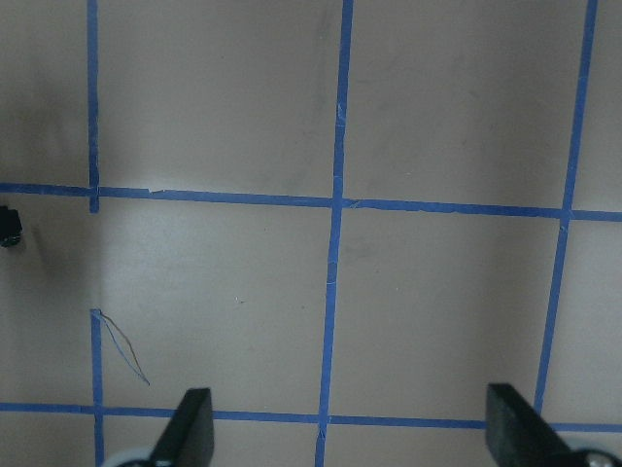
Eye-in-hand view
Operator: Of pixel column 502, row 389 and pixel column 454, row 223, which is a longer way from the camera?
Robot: pixel column 454, row 223
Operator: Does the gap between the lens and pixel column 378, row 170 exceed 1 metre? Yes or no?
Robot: no
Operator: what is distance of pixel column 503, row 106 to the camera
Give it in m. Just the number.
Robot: 0.450
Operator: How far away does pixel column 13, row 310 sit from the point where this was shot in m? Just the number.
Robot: 0.474
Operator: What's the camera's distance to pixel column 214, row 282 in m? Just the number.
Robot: 0.474
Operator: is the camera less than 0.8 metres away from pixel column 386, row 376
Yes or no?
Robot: yes
